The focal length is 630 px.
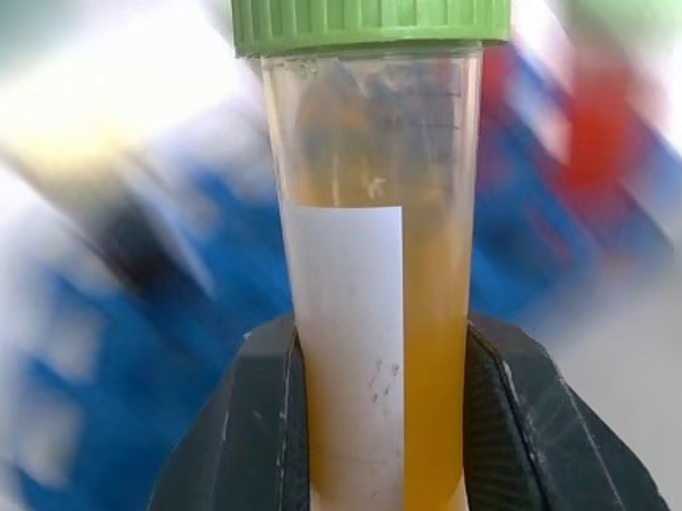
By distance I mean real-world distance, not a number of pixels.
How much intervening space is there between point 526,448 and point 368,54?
1.79 inches

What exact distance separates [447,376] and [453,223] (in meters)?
0.020

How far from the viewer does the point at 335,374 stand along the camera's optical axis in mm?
79

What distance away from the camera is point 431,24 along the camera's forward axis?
0.068 m

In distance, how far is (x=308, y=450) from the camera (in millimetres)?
83

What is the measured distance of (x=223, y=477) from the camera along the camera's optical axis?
62 millimetres

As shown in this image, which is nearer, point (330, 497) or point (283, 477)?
point (283, 477)

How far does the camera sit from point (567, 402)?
7.0 cm

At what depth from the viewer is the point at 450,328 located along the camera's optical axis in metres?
0.080

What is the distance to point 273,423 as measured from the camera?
67 mm

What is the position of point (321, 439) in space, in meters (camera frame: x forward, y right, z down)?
(0.084, -0.003, 0.025)

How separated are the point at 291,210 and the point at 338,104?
0.57 inches

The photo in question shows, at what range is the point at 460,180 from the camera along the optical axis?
0.250 ft

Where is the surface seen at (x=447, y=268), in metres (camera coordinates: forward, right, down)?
(0.077, 0.013, 0.002)

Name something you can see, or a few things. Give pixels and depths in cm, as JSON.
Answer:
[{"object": "tube", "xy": [370, 292], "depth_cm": 7.4}]
